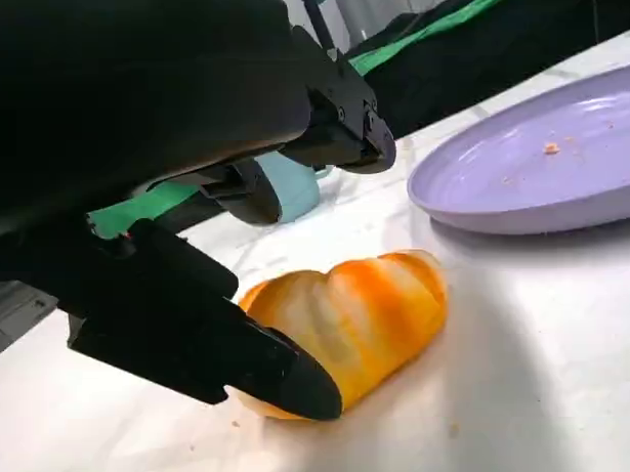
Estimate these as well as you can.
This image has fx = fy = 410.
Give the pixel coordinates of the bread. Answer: [357, 315]
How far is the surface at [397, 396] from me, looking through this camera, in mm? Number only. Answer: 153
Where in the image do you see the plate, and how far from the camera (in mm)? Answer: [537, 176], 250 mm
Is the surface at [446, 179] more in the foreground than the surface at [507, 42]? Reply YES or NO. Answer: YES
